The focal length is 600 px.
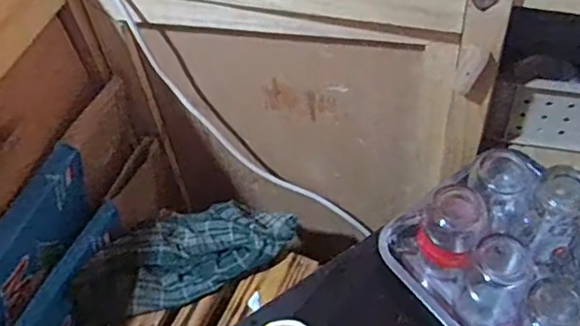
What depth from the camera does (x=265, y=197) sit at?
3.835 ft

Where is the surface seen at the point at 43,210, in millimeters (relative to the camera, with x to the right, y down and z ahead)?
(-319, 60, 839)

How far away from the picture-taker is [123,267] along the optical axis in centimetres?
92.4

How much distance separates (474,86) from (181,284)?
501mm

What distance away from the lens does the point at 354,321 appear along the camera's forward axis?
2.489 ft

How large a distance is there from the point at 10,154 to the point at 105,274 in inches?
8.96

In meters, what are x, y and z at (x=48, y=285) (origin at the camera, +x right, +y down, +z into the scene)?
(-0.317, 0.161, 0.857)

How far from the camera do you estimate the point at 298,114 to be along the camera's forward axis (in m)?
0.968

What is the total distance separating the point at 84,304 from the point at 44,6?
0.411m

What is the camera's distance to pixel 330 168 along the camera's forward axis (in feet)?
3.489

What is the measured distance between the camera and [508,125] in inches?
35.71

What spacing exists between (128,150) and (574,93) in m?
0.697

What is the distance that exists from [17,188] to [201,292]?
282 mm

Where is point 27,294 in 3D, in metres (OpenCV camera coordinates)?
(-0.330, 0.165, 0.826)

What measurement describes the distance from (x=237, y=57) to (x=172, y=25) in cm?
14.8

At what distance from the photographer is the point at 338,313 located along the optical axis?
2.494 feet

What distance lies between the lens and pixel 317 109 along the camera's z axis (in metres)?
0.948

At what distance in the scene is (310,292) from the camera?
0.772 m
